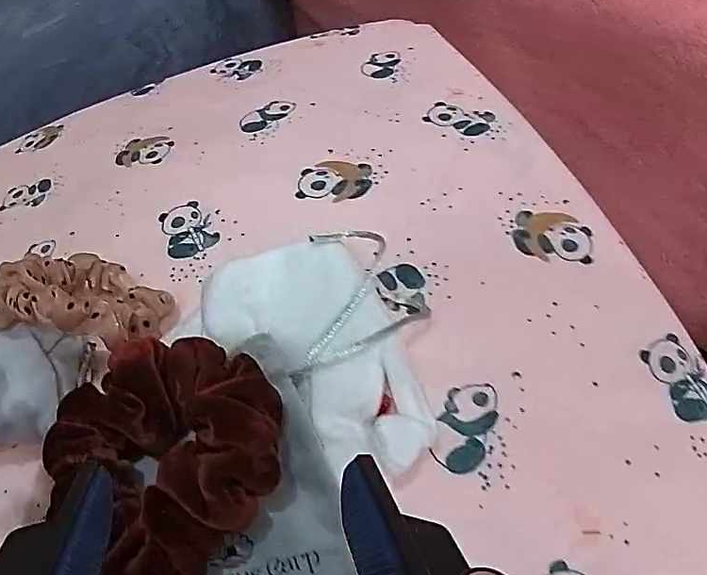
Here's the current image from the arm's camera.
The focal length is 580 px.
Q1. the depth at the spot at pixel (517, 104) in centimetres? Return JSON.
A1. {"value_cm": 41.9}

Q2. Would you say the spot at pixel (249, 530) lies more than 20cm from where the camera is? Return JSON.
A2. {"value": false}

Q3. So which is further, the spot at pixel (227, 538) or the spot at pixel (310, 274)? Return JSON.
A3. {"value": "spot at pixel (310, 274)"}

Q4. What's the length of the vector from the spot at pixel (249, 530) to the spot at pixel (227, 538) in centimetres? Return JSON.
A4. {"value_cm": 0.7}

